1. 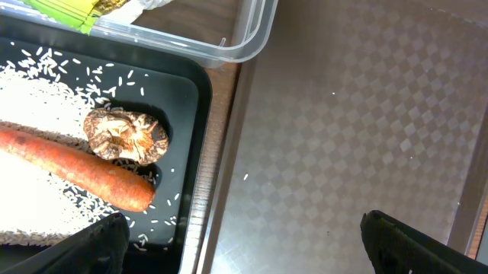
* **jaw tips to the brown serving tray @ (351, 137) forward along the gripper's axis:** 15.6 centimeters
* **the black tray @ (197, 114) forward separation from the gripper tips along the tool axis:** 13.9 centimeters
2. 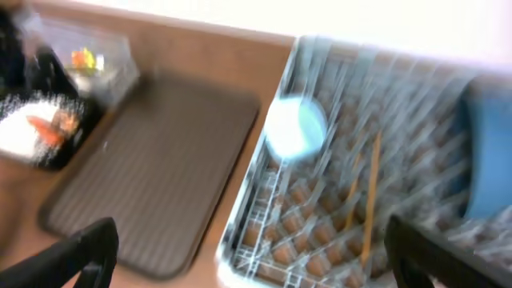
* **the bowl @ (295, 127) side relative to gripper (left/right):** right
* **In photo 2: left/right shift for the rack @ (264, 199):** right: 1.8 centimeters
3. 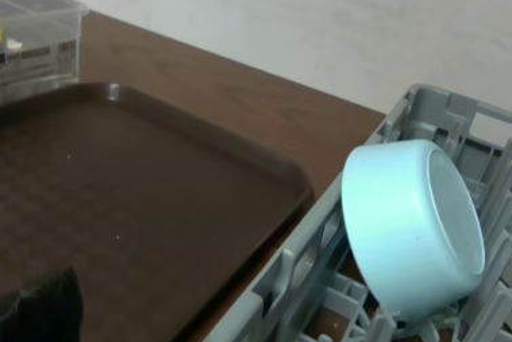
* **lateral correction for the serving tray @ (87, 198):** left
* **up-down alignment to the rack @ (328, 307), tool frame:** down: 16.4 centimeters
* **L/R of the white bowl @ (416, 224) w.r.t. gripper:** right
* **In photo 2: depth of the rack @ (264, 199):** 47.5 centimeters
